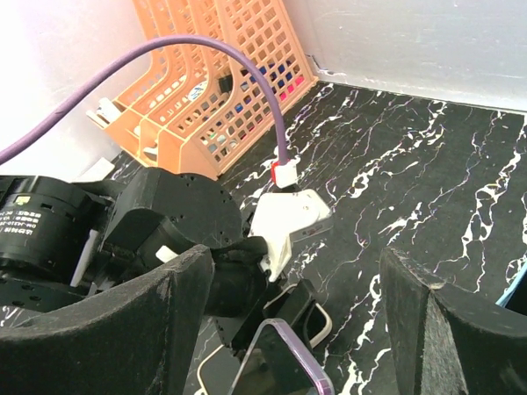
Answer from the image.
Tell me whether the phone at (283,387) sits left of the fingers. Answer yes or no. Yes.
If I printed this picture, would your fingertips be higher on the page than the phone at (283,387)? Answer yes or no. Yes.
